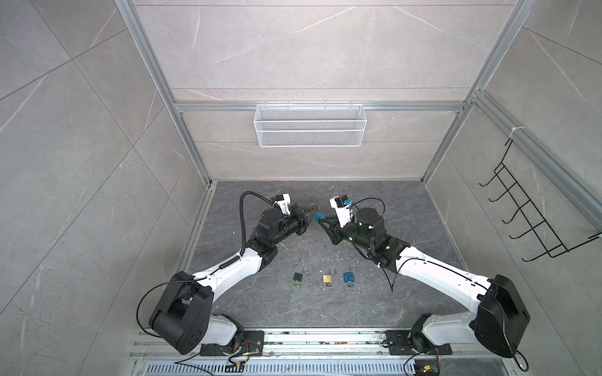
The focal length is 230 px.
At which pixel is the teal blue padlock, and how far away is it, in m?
(348, 276), 0.894 m
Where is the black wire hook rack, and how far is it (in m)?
(553, 247), 0.594 m
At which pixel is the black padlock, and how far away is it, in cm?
(297, 277), 88.6 cm
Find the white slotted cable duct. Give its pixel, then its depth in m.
(150, 368), 0.711 m
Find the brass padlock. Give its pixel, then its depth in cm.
(328, 278), 89.2 cm
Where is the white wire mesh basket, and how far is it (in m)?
(272, 130), 0.956 m
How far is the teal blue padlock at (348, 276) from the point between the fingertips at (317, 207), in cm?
32.2
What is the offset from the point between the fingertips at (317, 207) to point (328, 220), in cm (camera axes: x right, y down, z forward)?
3.3, 3.8, -6.9
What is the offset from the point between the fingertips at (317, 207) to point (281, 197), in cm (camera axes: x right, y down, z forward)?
-12.1, -3.5, -1.0
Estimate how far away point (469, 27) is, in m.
0.75
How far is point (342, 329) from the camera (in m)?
0.78
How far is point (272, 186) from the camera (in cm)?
121.1
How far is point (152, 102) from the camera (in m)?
0.84
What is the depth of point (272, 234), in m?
0.65
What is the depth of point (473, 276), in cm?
46.5
